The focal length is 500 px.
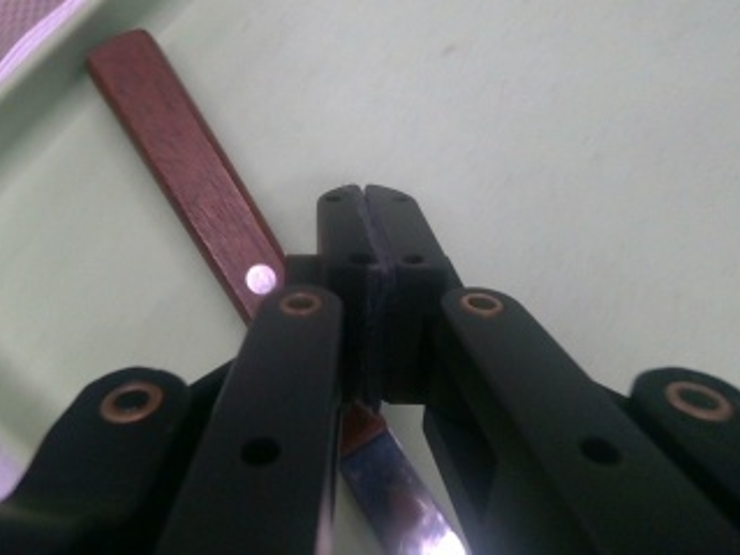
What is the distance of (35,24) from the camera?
112mm

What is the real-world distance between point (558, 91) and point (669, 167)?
32 mm

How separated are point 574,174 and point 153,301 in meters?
0.099

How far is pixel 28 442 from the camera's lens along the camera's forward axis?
3.52 inches

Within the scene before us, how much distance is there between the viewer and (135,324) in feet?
0.337

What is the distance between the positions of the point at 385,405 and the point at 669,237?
0.078m

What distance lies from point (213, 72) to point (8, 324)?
0.071 m

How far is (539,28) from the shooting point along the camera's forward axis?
125 millimetres

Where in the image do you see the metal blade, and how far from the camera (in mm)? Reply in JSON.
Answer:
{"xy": [394, 486], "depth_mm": 93}

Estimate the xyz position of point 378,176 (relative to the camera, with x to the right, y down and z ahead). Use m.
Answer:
(0.002, -0.023, 0.114)

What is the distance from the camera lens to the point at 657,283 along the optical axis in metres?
0.119

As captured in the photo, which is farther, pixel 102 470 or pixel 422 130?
pixel 422 130

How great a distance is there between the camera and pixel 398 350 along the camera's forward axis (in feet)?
0.283

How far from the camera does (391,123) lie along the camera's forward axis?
0.382 ft

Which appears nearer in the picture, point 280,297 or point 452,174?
point 280,297

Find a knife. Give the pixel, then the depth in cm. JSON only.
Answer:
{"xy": [186, 149], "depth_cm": 10.3}

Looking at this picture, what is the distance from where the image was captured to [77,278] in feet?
0.336

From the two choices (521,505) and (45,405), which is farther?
(45,405)

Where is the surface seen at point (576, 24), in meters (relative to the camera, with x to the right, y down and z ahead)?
(0.050, -0.062, 0.126)
